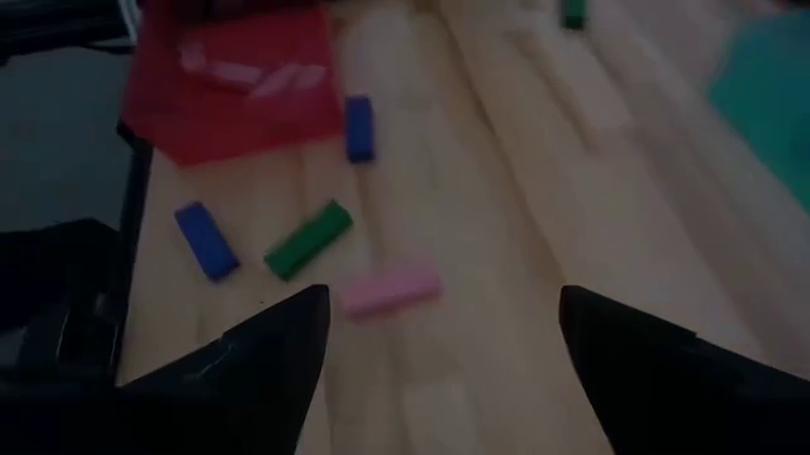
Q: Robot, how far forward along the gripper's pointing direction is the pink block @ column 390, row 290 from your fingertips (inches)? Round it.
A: 7
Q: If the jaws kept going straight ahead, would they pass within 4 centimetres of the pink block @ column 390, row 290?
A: Nope
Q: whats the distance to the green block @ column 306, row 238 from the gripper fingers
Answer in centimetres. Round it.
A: 24
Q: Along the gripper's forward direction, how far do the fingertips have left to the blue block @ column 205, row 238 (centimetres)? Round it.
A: 21
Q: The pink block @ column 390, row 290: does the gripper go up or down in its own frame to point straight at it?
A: down
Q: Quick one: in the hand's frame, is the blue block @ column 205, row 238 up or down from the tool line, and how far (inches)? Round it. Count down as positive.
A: 3
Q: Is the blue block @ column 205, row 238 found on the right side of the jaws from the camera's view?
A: Nope
